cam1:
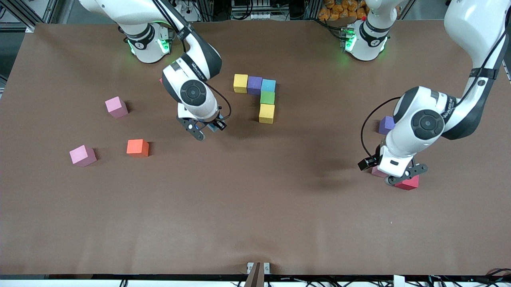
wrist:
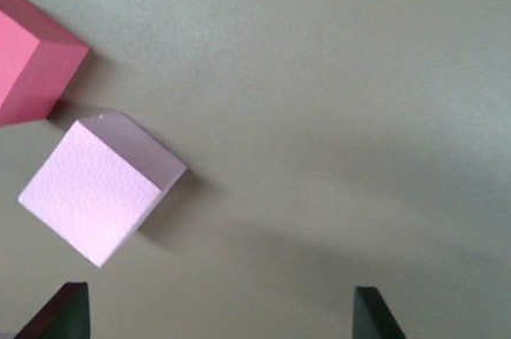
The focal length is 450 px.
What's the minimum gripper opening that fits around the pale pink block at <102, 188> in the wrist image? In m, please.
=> Around 0.062m.
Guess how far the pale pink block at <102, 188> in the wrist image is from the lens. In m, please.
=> Around 0.248m.
